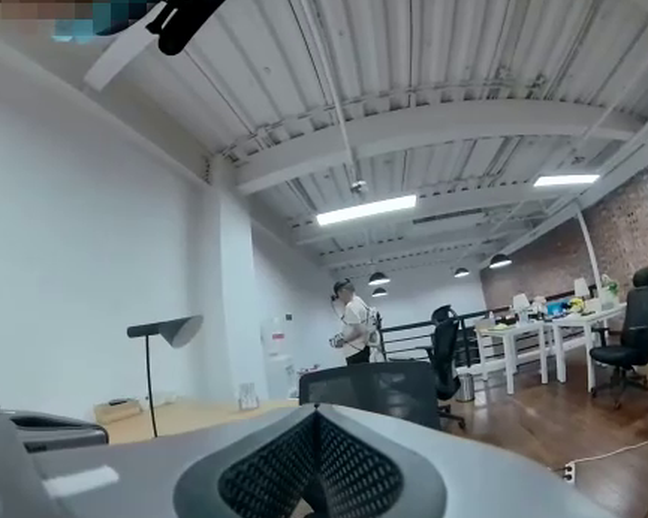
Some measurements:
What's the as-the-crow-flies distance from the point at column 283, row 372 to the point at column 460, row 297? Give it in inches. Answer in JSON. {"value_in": 152.2}
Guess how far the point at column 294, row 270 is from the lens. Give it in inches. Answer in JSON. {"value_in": 157.3}
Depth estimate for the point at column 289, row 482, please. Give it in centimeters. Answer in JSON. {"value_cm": 6.8}
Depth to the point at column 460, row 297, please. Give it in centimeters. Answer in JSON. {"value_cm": 422.8}
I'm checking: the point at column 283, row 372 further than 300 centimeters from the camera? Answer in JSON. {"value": false}
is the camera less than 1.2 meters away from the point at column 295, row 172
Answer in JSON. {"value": false}
